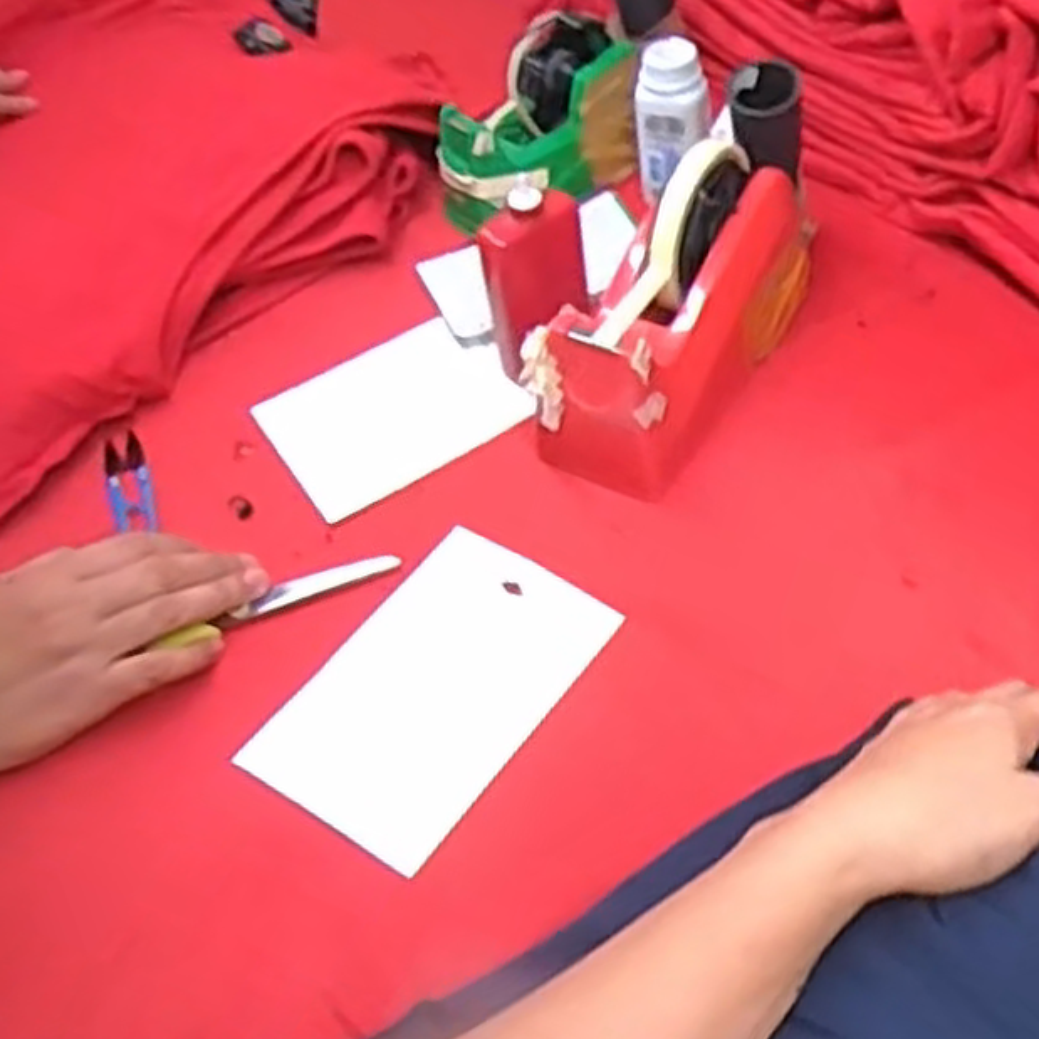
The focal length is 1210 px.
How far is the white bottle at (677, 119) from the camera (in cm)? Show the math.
Opposite edges: (647, 43), (656, 201)
Actual size ≈ 9.6 cm
Size in the image = √((656 - 647)² + (201 - 43)²) = 158 px
Depth = focal length × actual size / size in the image = 1210 × 9.6 / 158 = 73.5 cm
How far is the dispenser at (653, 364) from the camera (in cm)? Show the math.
Opposite edges: (784, 174), (557, 468)
Actual size ≈ 19.7 cm
Size in the image = √((784 - 557)² + (468 - 174)²) = 371 px
Depth = focal length × actual size / size in the image = 1210 × 19.7 / 371 = 64.3 cm
